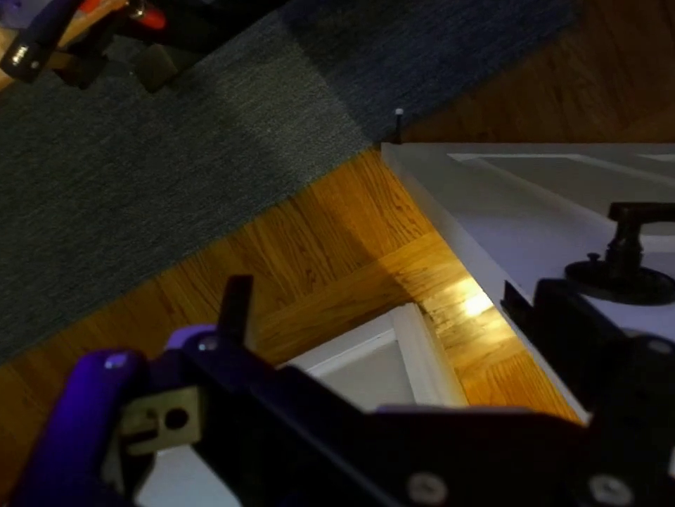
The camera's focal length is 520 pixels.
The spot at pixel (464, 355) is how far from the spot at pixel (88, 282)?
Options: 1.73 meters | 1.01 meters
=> 1.01 meters
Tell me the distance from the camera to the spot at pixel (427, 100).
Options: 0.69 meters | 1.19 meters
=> 1.19 meters
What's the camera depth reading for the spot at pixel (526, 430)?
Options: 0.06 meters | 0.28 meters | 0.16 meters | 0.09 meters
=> 0.09 meters
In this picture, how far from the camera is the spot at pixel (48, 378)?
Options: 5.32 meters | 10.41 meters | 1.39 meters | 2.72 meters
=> 1.39 meters
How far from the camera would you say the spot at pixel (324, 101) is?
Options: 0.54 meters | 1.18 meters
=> 1.18 meters
